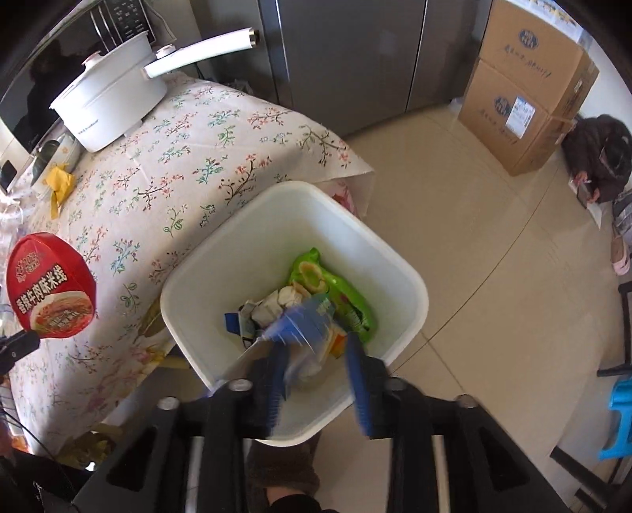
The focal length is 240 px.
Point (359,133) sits 639 mm from the camera.
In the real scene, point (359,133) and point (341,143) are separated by 487 mm, point to point.
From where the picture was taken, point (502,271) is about 488 mm away.
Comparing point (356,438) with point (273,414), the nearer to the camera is point (273,414).
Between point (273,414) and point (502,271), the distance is 643 mm.
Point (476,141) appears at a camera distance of 641 mm.
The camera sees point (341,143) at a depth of 254 mm.
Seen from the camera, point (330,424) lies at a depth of 410 mm.
